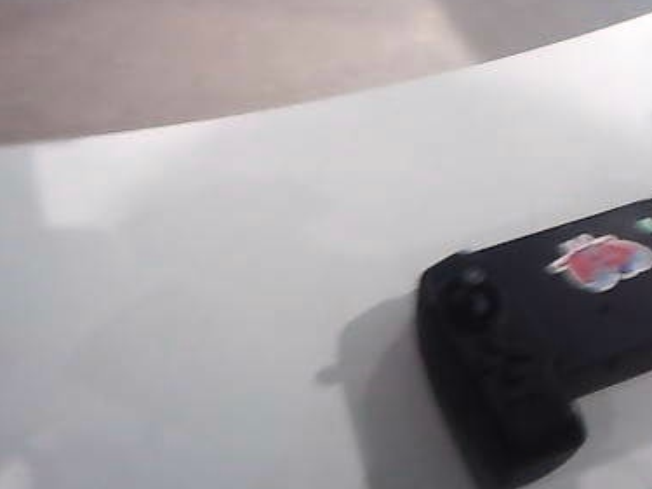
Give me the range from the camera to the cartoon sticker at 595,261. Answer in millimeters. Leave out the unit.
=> 394
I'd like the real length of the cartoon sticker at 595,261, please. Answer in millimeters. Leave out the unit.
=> 47
